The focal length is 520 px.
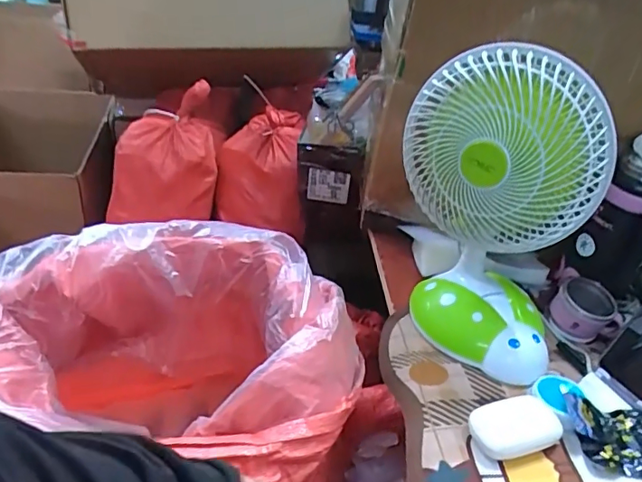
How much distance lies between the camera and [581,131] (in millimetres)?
484

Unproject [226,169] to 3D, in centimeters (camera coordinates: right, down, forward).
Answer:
(-18.2, -13.8, 101.3)

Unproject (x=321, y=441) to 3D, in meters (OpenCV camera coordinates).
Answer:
(0.000, 0.194, 0.505)

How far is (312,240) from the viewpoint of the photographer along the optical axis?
120.1 cm

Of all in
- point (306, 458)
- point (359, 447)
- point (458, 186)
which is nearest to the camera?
point (306, 458)

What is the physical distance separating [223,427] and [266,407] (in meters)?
0.04

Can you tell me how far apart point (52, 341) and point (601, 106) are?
632mm

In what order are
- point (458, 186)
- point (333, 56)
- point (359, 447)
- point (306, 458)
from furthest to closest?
point (333, 56), point (359, 447), point (458, 186), point (306, 458)

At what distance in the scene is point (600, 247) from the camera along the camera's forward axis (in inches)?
26.38

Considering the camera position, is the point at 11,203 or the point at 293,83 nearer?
the point at 11,203

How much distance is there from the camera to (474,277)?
69.0 centimetres

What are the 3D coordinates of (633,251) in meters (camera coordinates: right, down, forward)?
(0.394, 0.013, 0.653)

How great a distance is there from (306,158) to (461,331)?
0.42 m

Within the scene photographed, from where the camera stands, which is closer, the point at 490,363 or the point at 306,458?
the point at 306,458

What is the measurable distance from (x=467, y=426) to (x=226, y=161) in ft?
2.17

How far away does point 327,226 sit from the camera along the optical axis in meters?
1.15

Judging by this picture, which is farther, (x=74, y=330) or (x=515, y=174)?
(x=74, y=330)

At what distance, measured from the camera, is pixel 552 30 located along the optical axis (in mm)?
602

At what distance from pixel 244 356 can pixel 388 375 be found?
188 millimetres

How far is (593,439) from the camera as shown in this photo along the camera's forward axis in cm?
52.0

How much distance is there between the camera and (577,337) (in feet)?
2.20

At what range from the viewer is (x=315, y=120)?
896mm

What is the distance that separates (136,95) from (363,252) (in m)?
0.69
